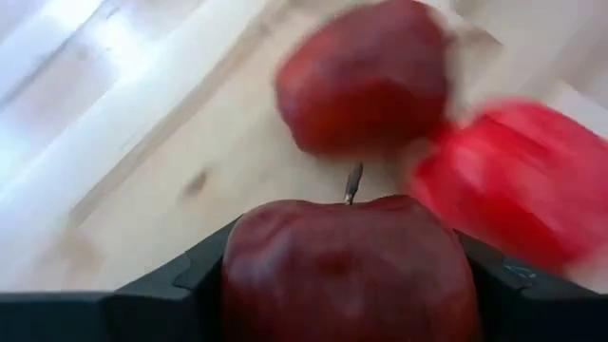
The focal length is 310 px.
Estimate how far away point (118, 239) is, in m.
0.189
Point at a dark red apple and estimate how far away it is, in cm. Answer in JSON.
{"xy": [343, 272], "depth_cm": 7.5}
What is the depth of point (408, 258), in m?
0.072
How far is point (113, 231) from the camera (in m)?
0.190
